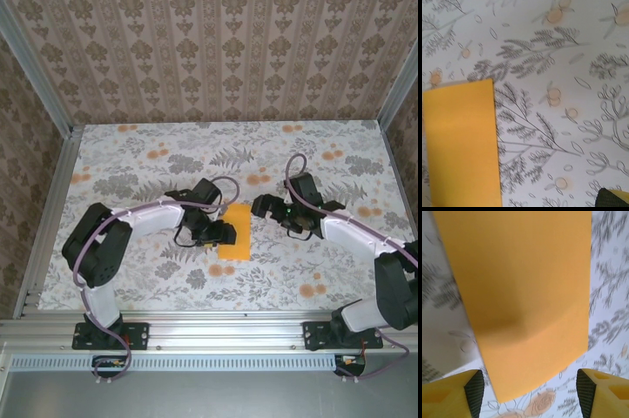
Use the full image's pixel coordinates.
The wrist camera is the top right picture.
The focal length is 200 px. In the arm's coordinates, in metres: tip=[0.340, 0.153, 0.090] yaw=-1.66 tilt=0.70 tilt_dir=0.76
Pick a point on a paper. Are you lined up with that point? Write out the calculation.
Paper: pixel (463, 165)
Going straight down, the gripper lands at: (551, 167)
Error right in the picture ≈ -0.091 m
Error up in the picture ≈ -0.005 m
Picture right, in the arm's axes = (cos(yaw), sin(yaw)) = (cos(-1.66), sin(-1.66)) = (-0.089, -0.996)
Picture up, in the arm's axes = (-sin(yaw), cos(yaw)) = (0.996, -0.089)
Move = error right × picture right + error up × picture up = -0.091 × (-0.089, -0.996) + (-0.005) × (0.996, -0.089) = (0.003, 0.091) m
Goal = tip + move = (0.340, 0.153) + (0.003, 0.091) = (0.343, 0.244) m
Distance to move = √(0.003² + 0.091²) = 0.091 m
Lined up (within 0.02 m)? 0.091 ≥ 0.02, so no
